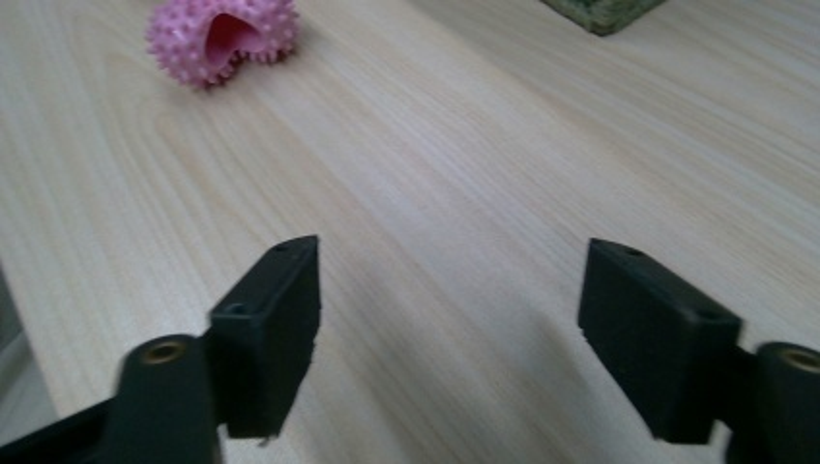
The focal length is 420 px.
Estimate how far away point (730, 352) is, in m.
0.06
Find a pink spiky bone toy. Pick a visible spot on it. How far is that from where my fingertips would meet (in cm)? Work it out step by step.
Where the fingertips would meet: pixel (442, 256), depth ≈ 11.2 cm
Pink spiky bone toy: pixel (205, 33), depth ≈ 15.3 cm
Ahead = object depth − fingertip depth = 15.3 − 11.2 = 4.1 cm
Right of the fingertips ≈ -8.3 cm
Down from the fingertips ≈ -7.9 cm
Total distance = √(ahead² + right² + down²) = √(4.1² + (-8.3)² + (-7.9)²) = 12.2 cm
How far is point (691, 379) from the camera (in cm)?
6.4
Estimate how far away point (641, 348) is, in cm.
7.3
